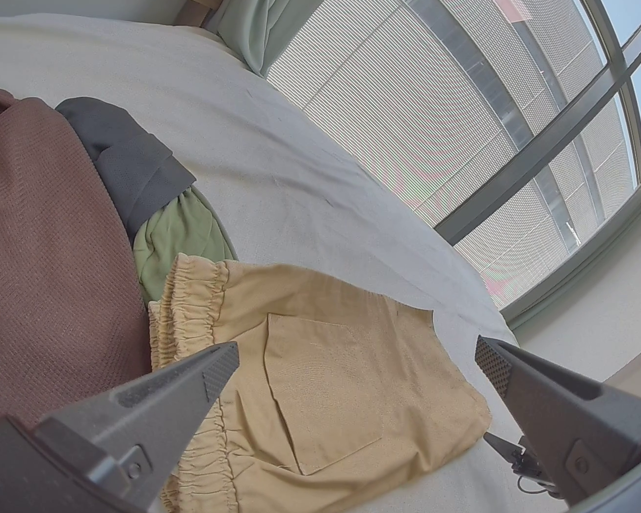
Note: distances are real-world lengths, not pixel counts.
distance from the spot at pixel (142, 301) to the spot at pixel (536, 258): 216.0 cm.
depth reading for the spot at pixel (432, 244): 100.8 cm.
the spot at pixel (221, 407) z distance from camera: 13.6 cm.
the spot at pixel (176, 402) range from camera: 6.1 cm.
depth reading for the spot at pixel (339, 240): 45.9 cm.
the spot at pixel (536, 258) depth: 149.0 cm.
